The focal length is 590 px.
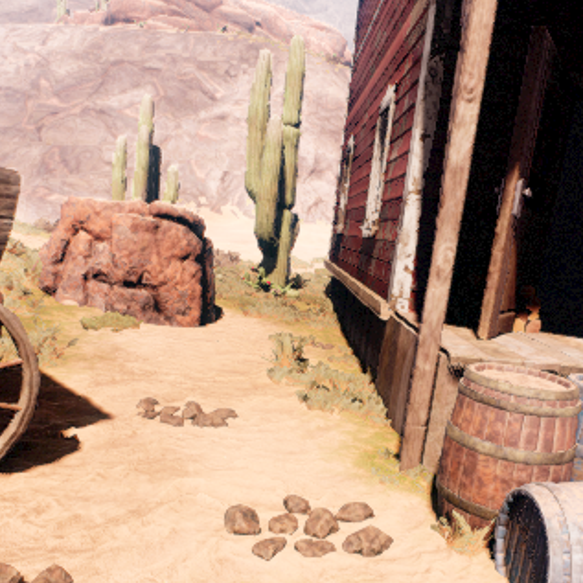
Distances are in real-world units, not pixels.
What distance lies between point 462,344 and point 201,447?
195 centimetres

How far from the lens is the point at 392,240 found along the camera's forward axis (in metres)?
5.99

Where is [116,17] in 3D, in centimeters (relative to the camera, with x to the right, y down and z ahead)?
(-1127, -1796, 4454)

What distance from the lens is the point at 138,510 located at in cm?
306

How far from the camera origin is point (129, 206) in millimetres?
8011

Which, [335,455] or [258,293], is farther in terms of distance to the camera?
[258,293]

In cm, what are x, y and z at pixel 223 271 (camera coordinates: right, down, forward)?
(-145, -37, 1392)

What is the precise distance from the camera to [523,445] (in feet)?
9.06

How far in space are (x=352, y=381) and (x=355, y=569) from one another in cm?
348

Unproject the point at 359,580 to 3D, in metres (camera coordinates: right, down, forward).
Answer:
(0.31, 1.32, 2.51)

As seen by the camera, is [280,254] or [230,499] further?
[280,254]

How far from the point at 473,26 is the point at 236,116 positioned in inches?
1285

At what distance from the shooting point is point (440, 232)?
3.71 m

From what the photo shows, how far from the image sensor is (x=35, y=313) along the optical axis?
23.1 feet

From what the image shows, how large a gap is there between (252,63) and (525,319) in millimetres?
35040

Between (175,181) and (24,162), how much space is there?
23.9 m

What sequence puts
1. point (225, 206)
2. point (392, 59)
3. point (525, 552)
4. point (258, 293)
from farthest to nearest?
point (225, 206)
point (258, 293)
point (392, 59)
point (525, 552)

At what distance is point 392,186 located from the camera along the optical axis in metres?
6.45

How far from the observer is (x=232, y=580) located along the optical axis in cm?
249

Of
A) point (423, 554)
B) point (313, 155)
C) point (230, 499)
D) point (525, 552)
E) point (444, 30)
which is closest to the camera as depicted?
point (525, 552)

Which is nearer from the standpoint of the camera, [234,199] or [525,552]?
[525,552]

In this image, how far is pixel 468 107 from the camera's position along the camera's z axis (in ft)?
11.9

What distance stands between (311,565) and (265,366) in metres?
4.12
